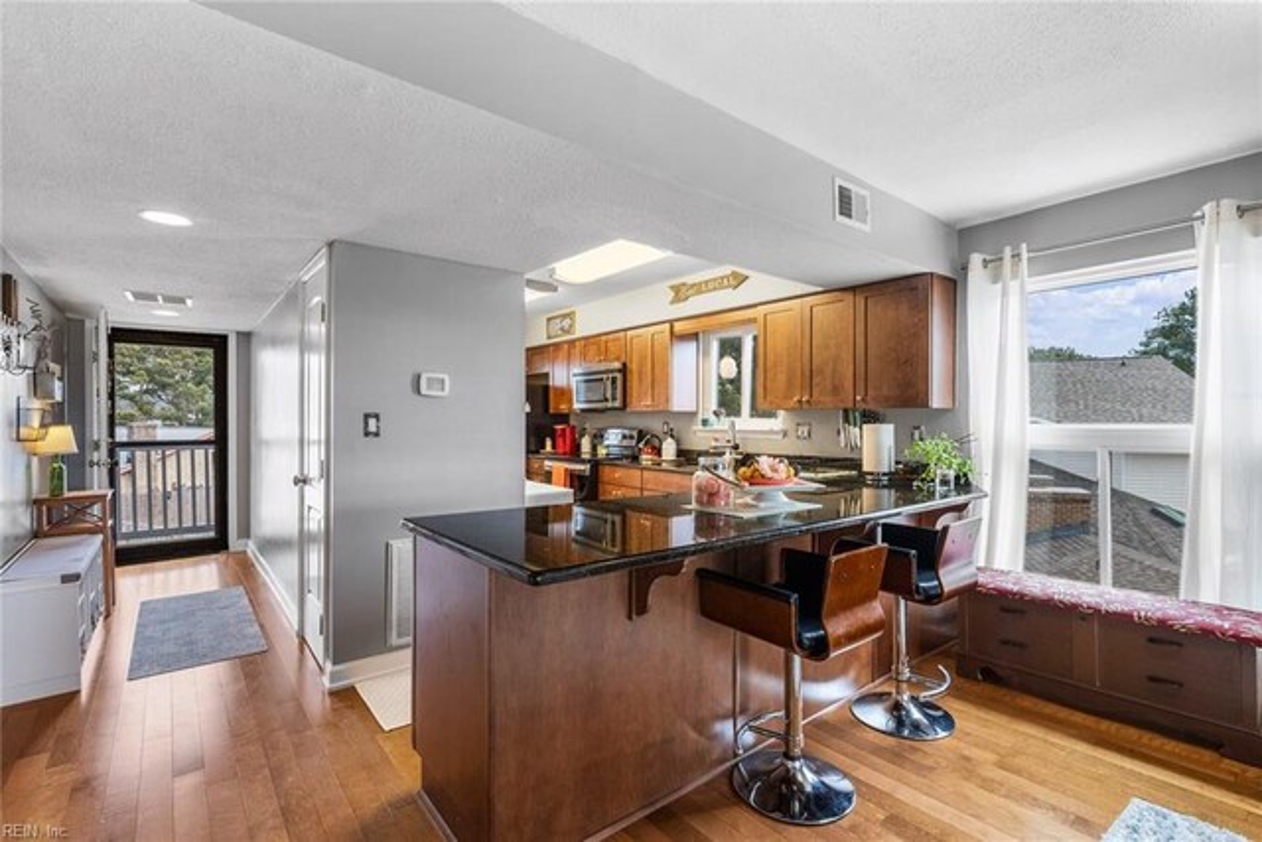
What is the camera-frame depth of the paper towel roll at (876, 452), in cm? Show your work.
Edges: (878, 422), (878, 475)
Real span across the line of sight: about 31.1 cm
Span in the image = 475 - 422 = 53 px
Focal length: about 600 px
Distance = focal length * real span / span in the image = 600 * 31.1 / 53 = 352.1 cm
